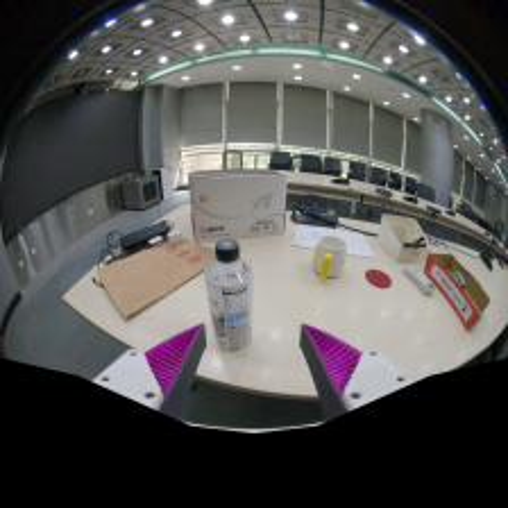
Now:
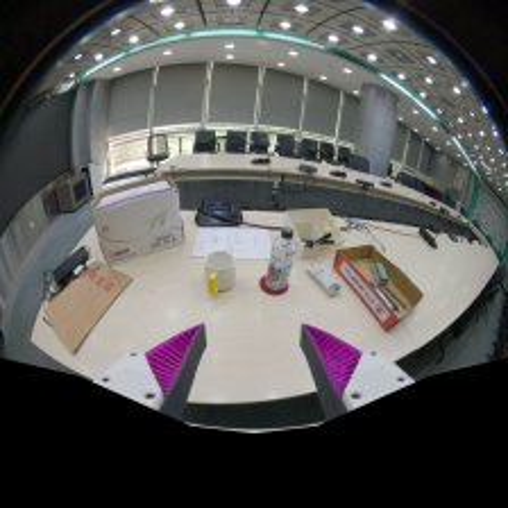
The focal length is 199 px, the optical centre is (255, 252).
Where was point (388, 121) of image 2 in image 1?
[447, 149]
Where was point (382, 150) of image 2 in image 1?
[444, 180]
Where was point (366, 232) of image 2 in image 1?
[443, 248]
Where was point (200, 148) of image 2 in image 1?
[276, 167]
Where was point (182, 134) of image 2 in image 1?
[257, 153]
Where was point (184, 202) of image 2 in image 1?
hidden
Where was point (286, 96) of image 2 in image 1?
[355, 122]
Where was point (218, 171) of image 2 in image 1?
[300, 186]
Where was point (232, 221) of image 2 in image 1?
[330, 221]
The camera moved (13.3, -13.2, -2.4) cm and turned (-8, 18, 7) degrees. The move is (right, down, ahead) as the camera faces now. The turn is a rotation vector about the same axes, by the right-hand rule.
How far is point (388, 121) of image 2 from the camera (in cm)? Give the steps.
In image 1: (447, 149)
Lens distortion: too large to triangulate
Estimated depth ≈ 289.7 cm
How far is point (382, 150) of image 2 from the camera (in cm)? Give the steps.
In image 1: (444, 180)
Lens distortion: too large to triangulate
Estimated depth ≈ 339.4 cm
